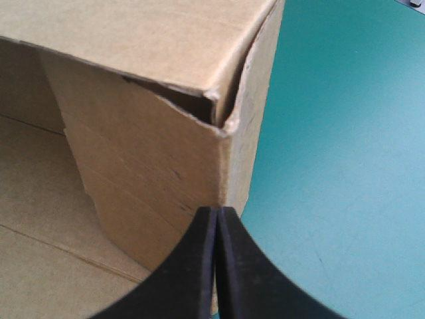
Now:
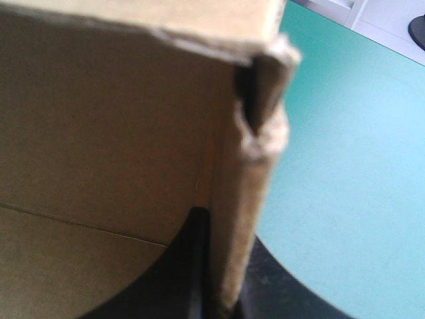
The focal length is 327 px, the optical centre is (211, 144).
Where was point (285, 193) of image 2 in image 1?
[296, 147]
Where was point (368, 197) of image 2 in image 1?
[375, 153]
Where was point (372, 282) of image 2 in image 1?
[365, 223]
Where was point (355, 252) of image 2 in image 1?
[353, 198]
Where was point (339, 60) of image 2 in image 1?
[369, 28]
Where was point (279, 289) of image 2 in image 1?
on the gripper
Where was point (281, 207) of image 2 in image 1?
[290, 158]
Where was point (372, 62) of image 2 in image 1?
[403, 30]
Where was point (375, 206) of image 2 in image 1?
[380, 161]
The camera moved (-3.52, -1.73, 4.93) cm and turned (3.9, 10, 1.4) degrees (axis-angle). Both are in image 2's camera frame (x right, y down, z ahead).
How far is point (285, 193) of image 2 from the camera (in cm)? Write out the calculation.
Match in image 1: (296, 147)
Lens distortion: small
Without the rotation = (296, 147) rotated by (-3.9, -10, -1.4) degrees = (238, 168)
Parallax in x = 238 - 285 = -47 px
Pixels from centre = 238 - 211 = 27 px
Depth = (focal length * move right - pixels from centre * move ahead) / parallax = (327 * (-3.52) - 27 * 4.93) / (-47) = (-1151.04 - 133.11) / (-47) = -1284.15 / (-47) = 27.3 cm
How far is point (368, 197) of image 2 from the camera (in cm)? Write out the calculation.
Match in image 1: (375, 153)
Lens distortion: small
Without the rotation = (375, 153) rotated by (-3.9, -10, -1.4) degrees = (310, 171)
Parallax in x = 310 - 368 = -58 px
Pixels from centre = 310 - 211 = 99 px
Depth = (focal length * move right - pixels from centre * move ahead) / parallax = (327 * (-3.52) - 99 * 4.93) / (-58) = (-1151.04 - 488.07) / (-58) = -1639.11 / (-58) = 28.3 cm
